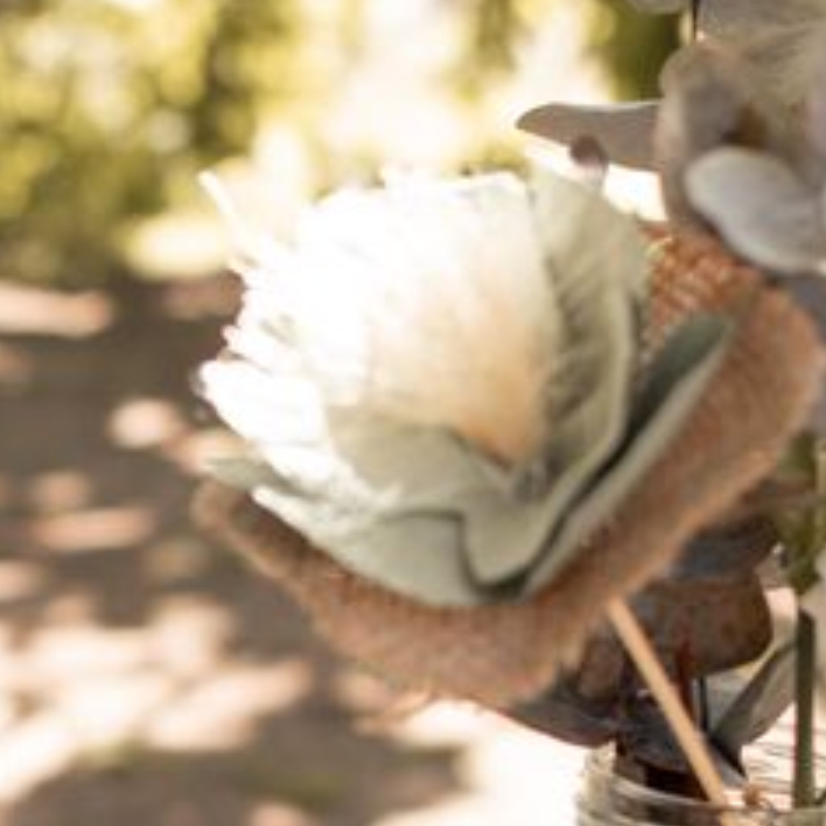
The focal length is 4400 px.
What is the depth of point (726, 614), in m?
0.824
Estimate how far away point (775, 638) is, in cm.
84.0
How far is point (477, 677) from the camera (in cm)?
76.0
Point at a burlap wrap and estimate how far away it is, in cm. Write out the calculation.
Pixel: (631, 533)
Endpoints: (344, 652), (820, 344)
Size in the image = √((820 − 344)² + (652 − 344)²) = 567 px
Physical size ≈ 9.7 cm
Depth = focal length × physical size / size in the image = 4400 × 9.7 / 567 = 75.3 cm
